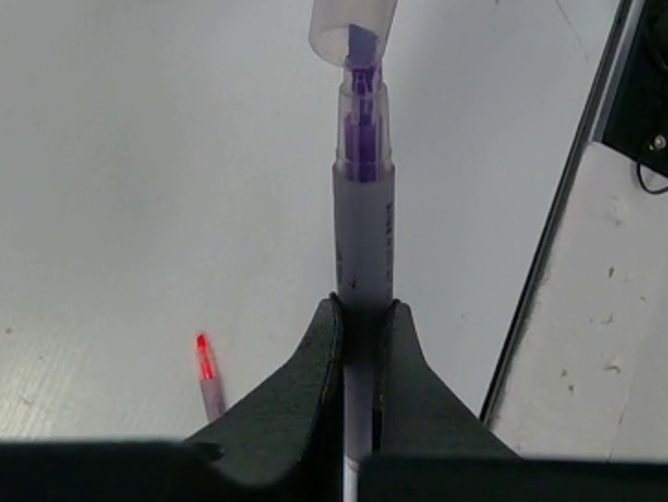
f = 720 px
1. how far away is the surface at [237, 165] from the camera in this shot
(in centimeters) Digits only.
45.1
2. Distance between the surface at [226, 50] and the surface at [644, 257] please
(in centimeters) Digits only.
32.3
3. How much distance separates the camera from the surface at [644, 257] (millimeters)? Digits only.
503
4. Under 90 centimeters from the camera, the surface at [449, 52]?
Yes.
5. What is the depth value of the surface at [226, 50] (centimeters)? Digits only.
45.7
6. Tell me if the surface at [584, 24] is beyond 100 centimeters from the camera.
No.
